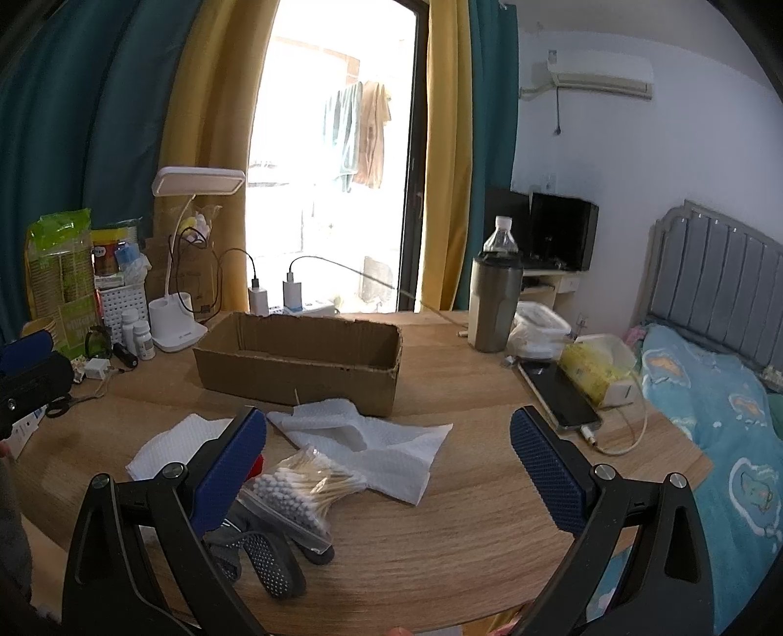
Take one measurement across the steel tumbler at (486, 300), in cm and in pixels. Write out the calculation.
True size: about 8.1 cm
Endpoints: (469, 299), (517, 304)
Size in pixels = sqrt((517 - 469)^2 + (304 - 299)^2) = 48 px
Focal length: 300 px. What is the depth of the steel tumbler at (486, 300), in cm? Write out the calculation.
Distance from the camera = focal length * true size / size in pixels = 300 * 8.1 / 48 = 50.6 cm
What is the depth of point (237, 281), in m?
0.679
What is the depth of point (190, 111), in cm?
45.1
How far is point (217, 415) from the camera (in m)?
0.310
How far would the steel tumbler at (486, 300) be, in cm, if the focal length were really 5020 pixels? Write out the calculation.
Distance from the camera = focal length * true size / size in pixels = 5020 * 8.1 / 48 = 847.1 cm
